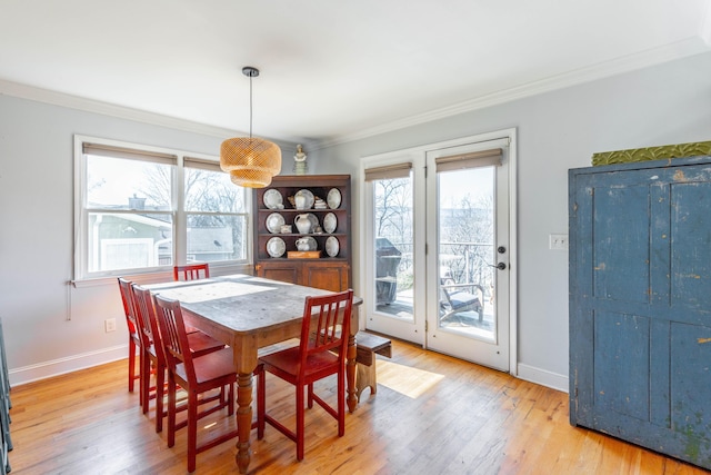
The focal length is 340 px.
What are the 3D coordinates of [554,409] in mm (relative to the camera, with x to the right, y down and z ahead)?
(1377, 1189, 2338)

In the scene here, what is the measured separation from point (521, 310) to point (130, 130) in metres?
4.01

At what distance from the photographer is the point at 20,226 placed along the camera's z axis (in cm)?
277

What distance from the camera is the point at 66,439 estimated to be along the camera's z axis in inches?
79.7

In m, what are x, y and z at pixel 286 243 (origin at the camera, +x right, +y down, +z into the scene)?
(-0.91, 0.07, 4.45)

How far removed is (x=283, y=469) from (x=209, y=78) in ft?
8.83

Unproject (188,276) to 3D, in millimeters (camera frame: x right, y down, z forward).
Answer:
(-1731, 403, 3506)

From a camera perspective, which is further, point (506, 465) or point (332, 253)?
point (332, 253)

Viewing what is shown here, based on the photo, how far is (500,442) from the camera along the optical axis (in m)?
2.00

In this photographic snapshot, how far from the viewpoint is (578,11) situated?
5.97ft

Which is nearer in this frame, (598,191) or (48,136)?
(598,191)

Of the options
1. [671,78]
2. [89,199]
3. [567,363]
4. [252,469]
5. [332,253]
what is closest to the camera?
[252,469]

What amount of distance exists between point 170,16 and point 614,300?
2984mm

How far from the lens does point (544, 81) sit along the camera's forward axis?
263cm

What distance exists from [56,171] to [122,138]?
2.06 ft

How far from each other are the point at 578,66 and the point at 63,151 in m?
4.22

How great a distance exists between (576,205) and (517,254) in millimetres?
830

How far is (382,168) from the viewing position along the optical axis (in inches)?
150

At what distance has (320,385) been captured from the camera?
2.72 m

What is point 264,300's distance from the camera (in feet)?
7.62

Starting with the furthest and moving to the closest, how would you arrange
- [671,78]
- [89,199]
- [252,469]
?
[89,199] → [671,78] → [252,469]

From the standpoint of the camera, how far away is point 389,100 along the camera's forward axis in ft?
10.2

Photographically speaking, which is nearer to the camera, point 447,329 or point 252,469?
point 252,469
